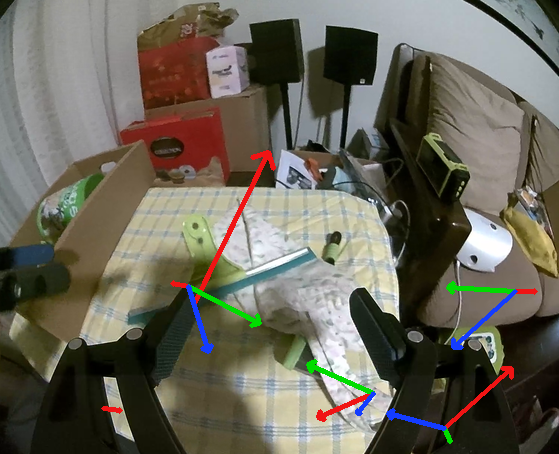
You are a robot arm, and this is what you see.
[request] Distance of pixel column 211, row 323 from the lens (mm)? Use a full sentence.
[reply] The range from the camera to pixel column 211, row 323 is 220 mm.
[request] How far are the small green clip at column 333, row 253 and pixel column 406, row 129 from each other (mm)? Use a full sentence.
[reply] Going straight from the small green clip at column 333, row 253 to pixel column 406, row 129 covers 717 mm.
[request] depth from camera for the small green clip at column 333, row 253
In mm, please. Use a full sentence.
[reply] The distance from the camera to the small green clip at column 333, row 253 is 274 mm.
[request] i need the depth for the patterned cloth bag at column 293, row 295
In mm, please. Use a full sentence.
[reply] The patterned cloth bag at column 293, row 295 sits 210 mm from the camera.
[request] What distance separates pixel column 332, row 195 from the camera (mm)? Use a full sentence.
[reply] Seen from the camera, pixel column 332, row 195 lies at a depth of 367 mm.
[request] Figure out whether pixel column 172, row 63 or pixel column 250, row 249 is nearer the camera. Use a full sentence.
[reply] Looking at pixel column 250, row 249 and pixel column 172, row 63, the camera sits closer to pixel column 250, row 249.
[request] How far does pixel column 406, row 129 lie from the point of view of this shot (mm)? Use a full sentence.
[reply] From the lens, pixel column 406, row 129 is about 705 mm away.
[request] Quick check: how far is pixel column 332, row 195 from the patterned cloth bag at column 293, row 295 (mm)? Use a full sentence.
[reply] From pixel column 332, row 195 to the patterned cloth bag at column 293, row 295 it is 208 mm.
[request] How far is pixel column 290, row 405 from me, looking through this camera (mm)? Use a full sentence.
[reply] The camera sees pixel column 290, row 405 at a depth of 160 mm.
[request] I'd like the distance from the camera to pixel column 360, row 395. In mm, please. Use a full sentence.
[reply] From the viewpoint of this photo, pixel column 360, row 395 is 146 mm away.
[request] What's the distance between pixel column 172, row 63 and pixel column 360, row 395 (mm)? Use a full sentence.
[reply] distance from pixel column 172, row 63 to pixel column 360, row 395 is roughly 816 mm
